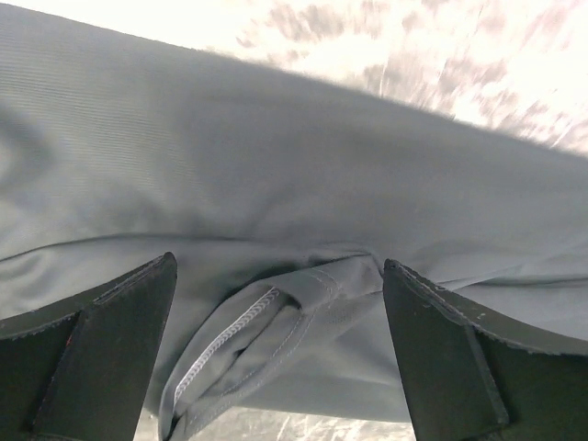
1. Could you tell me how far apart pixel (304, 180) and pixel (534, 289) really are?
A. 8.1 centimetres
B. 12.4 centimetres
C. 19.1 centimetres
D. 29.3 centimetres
C.
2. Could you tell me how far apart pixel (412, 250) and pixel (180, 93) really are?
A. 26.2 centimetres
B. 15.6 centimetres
B.
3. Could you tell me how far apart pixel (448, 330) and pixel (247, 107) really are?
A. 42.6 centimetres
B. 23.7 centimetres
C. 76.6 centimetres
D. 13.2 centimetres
D.
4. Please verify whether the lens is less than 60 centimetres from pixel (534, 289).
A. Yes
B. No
A.
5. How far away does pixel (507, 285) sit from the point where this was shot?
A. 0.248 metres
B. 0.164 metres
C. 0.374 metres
A.
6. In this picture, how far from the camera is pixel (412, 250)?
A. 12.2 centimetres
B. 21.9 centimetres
B.
